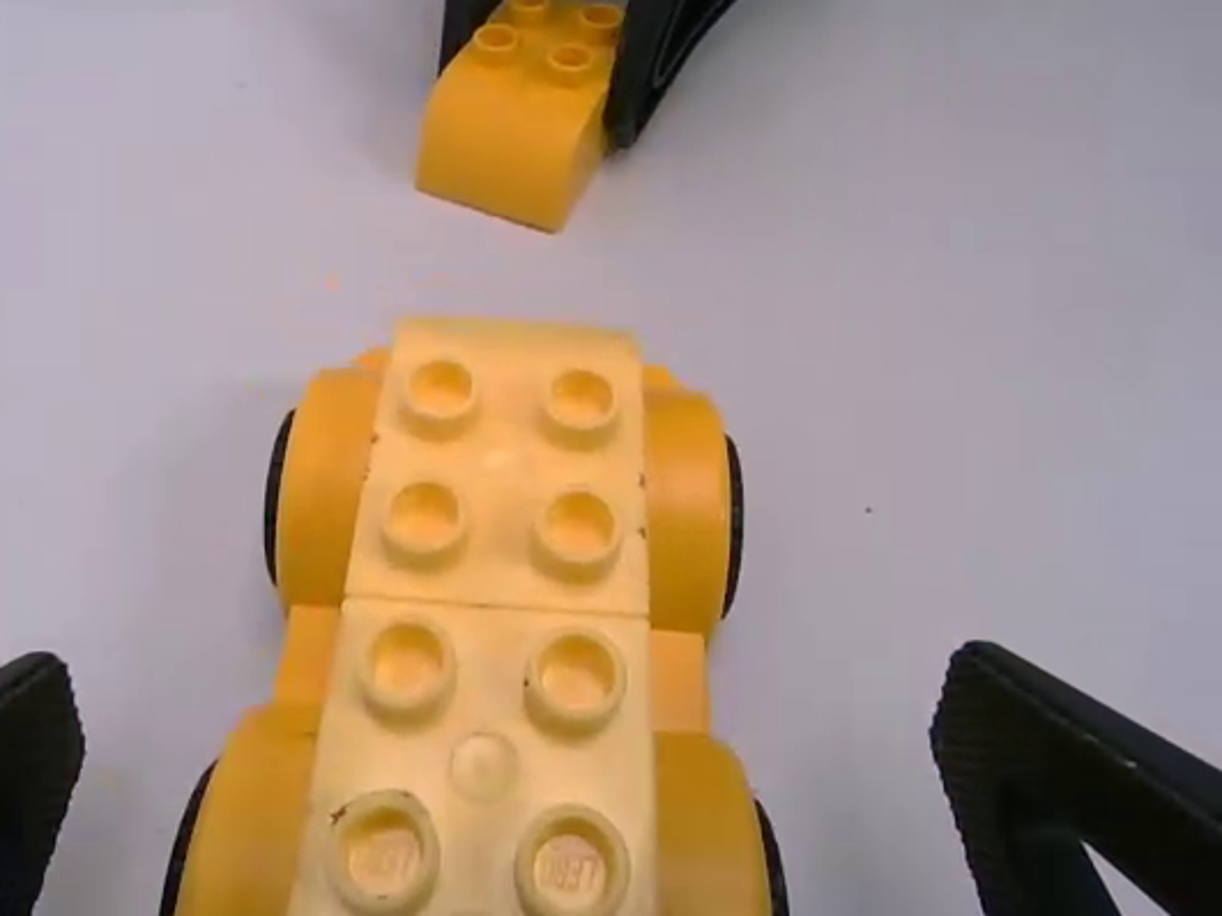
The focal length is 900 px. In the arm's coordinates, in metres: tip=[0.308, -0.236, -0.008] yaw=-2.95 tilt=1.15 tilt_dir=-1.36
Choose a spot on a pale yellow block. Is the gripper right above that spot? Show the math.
Pale yellow block: pixel (502, 491)
Going straight down, the gripper lands at: (509, 698)
Offset right in the image ≈ -0.001 m
Offset up in the image ≈ 0.020 m
Image right, in the arm's axes = (cos(yaw), sin(yaw)) = (cos(-2.95), sin(-2.95)) = (-0.982, -0.190)
Image up, in the arm's axes = (-sin(yaw), cos(yaw)) = (0.190, -0.982)
Move = offset right · image right + offset up · image up = -0.001 · (-0.982, -0.190) + 0.020 · (0.190, -0.982) = (0.005, -0.019) m
Goal = tip + move = (0.308, -0.236) + (0.005, -0.019) = (0.313, -0.255) m
Length of the move = √(0.005² + (-0.019)²) = 0.01965 m
Lined up (within 0.02 m)? 0.01965 < 0.02, so yes
